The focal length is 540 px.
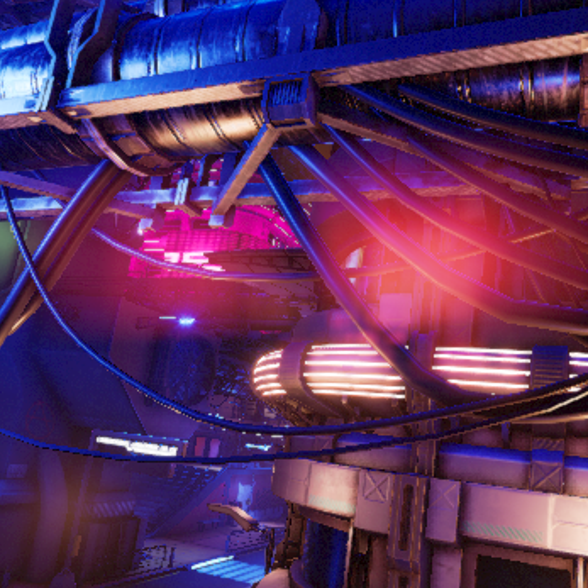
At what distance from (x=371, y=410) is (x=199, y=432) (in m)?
50.7

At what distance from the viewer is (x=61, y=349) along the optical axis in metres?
27.3

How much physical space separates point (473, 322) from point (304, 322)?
126 inches

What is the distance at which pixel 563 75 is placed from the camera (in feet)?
13.1

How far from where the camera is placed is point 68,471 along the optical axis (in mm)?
30038

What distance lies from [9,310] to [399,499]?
5069mm

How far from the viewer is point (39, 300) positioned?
6.87 metres

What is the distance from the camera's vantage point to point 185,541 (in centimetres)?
3812

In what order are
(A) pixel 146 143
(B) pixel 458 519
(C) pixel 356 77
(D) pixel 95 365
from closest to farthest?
(C) pixel 356 77, (A) pixel 146 143, (B) pixel 458 519, (D) pixel 95 365

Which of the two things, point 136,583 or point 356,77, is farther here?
point 136,583

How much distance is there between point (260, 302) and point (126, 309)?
16.5m

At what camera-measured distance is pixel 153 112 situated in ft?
19.0

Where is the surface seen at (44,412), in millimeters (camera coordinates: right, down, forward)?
(-12153, 6103, 28947)

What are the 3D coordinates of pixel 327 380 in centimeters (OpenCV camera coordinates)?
(53, 126, 769)

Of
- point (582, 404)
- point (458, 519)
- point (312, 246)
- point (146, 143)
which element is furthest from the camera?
point (458, 519)

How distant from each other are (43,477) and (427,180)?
27.8 m

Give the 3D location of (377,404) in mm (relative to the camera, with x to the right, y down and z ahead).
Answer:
(1226, 1601, 7581)

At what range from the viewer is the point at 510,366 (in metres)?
6.32

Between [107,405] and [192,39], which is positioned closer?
[192,39]

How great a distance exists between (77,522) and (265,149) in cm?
2581

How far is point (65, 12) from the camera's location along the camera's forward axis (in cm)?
610

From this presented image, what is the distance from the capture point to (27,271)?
21.7ft

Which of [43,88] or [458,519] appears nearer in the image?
[43,88]
